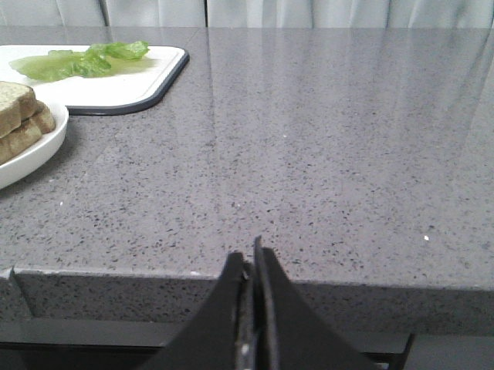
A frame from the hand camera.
How long is a straight line from the fingertips to the plate at (x=27, y=159)?
The fingertips are 21.2cm from the plate at (x=27, y=159).
